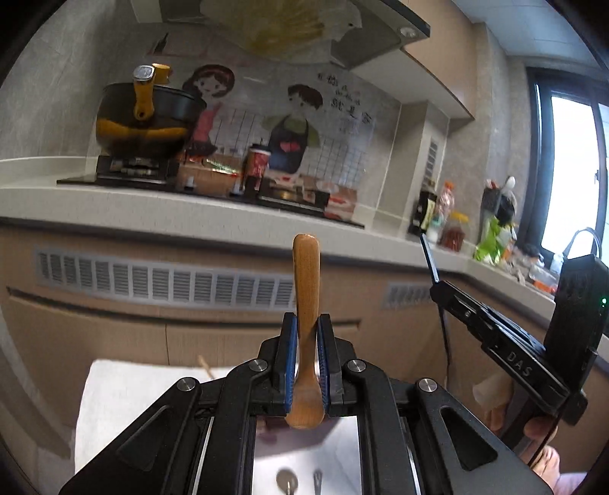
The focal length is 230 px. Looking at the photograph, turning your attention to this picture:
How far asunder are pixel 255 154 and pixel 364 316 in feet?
2.13

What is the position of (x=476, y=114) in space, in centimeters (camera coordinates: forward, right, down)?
(77.2, 86.0, -71.9)

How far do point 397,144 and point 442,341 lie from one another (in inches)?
37.45

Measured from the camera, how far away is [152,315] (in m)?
0.34

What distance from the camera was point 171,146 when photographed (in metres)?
0.45

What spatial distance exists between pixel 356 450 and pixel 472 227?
98.6cm

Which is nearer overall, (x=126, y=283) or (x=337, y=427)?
(x=126, y=283)

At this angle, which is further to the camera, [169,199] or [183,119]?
[183,119]

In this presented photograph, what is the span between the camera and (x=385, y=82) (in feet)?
2.75

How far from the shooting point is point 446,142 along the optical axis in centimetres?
95.6

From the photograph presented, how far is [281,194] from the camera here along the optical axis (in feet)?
2.11

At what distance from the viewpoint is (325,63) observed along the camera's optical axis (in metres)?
0.78

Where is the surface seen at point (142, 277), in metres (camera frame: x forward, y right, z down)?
(0.317, -0.268, 0.033)

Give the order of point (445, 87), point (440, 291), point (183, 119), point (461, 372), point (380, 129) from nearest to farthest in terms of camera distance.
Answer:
point (440, 291), point (183, 119), point (461, 372), point (445, 87), point (380, 129)

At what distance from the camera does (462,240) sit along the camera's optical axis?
0.86 meters

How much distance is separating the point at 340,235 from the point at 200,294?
26.6 cm

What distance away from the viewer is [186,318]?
0.37 metres

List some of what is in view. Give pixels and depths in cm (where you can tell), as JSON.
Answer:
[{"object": "wooden spoon", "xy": [305, 305]}, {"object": "red can", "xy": [258, 164], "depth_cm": 78.7}, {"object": "backsplash poster", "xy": [289, 126], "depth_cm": 84.8}, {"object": "countertop", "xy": [190, 205], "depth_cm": 29.6}]
